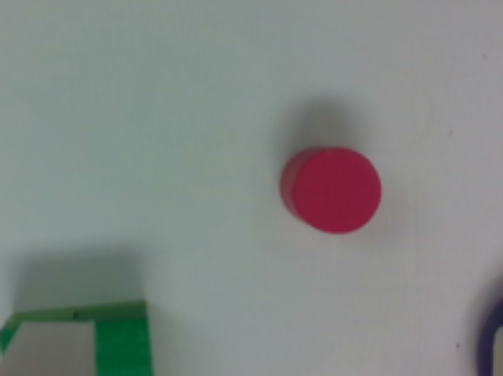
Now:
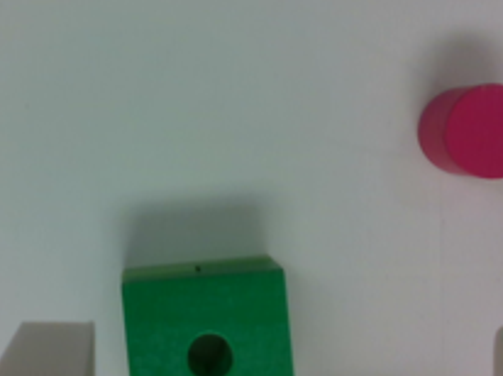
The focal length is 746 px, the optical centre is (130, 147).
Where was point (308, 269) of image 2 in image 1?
[181, 312]
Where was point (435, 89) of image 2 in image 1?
[296, 147]
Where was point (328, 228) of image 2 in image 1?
[199, 274]
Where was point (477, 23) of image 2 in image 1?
[333, 87]
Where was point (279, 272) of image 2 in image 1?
[143, 319]
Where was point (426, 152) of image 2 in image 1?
[286, 205]
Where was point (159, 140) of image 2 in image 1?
[44, 193]
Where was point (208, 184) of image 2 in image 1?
[90, 234]
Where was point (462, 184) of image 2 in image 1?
[321, 234]
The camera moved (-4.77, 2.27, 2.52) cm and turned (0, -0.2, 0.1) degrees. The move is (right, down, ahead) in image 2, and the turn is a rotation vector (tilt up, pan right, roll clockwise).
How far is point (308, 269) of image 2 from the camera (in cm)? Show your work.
Same point in image 1: (181, 312)
Lens distortion: small
With the camera's turn undone = (181, 312) rotated by (0, 0.2, -0.1) degrees = (184, 312)
Parallax in x = 184 - 308 = -124 px
Pixels from centre = 184 - 130 = 54 px
Depth = (focal length * move right - pixels from centre * move ahead) / parallax = (746 * (-4.77) - 54 * 2.52) / (-124) = (-3558.42 - 136.08) / (-124) = -3694.5 / (-124) = 29.8 cm
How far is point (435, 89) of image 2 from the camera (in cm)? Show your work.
Same point in image 1: (296, 147)
Lens distortion: small
With the camera's turn undone = (296, 147) rotated by (0, 0.2, -0.1) degrees = (299, 147)
Parallax in x = 299 - 435 = -136 px
Pixels from centre = 299 - 130 = 169 px
Depth = (focal length * move right - pixels from centre * move ahead) / parallax = (746 * (-4.77) - 169 * 2.52) / (-136) = (-3558.42 - 425.88) / (-136) = -3984.3 / (-136) = 29.3 cm
